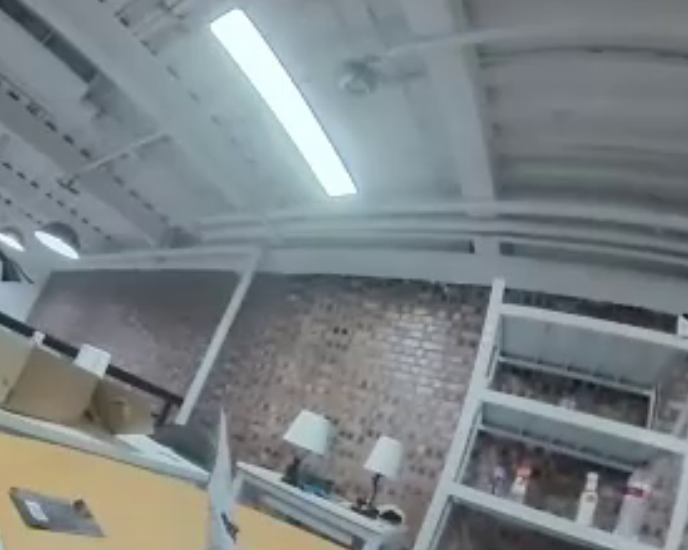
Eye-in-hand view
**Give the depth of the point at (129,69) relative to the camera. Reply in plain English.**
Looks like 2.15 m.

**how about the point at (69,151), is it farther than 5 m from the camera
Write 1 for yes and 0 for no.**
0

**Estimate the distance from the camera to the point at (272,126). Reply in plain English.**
2.76 m from the camera.

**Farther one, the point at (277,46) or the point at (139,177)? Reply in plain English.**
The point at (139,177) lies farther out.

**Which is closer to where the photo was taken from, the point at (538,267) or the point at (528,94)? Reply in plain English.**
The nearer one is the point at (528,94).

